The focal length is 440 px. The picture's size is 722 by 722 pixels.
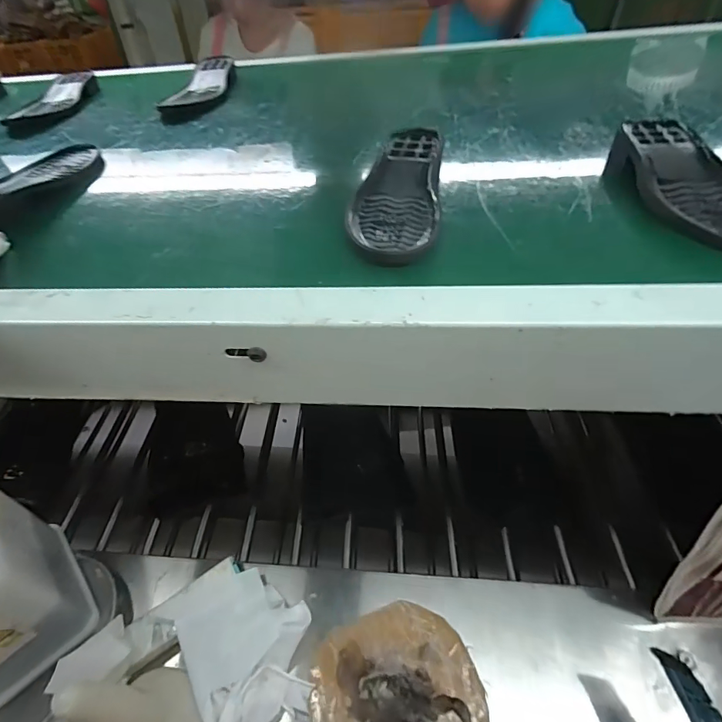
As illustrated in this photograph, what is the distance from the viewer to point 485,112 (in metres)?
0.574

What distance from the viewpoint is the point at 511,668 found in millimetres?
433

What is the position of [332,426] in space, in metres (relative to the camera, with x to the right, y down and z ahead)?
(-0.041, 0.090, 0.603)

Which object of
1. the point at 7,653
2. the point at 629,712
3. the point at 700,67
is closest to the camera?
the point at 7,653

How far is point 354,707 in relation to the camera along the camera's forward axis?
0.401 metres

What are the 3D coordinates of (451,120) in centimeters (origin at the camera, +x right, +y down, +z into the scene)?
(11.2, -30.6, 55.9)

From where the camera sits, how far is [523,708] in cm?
41.1

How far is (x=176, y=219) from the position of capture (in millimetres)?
396

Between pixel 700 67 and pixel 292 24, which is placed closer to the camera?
pixel 700 67

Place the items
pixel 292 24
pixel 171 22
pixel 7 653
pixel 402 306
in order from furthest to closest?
pixel 171 22
pixel 292 24
pixel 7 653
pixel 402 306

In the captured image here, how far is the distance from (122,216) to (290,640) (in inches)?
17.38

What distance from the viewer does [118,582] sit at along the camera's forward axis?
482 mm

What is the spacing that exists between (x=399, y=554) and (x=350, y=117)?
581 mm

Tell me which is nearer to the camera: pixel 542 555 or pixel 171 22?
pixel 542 555

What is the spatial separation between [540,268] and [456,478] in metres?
0.339

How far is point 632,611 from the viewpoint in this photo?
480mm

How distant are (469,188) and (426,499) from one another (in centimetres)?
37.9

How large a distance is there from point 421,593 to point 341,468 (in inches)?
7.03

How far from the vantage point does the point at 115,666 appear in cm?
38.8

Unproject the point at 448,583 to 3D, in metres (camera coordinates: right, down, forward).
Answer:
(0.093, 0.241, 0.486)

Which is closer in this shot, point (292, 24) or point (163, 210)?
point (163, 210)

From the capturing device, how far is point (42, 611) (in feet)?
1.223

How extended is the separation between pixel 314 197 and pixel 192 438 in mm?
368
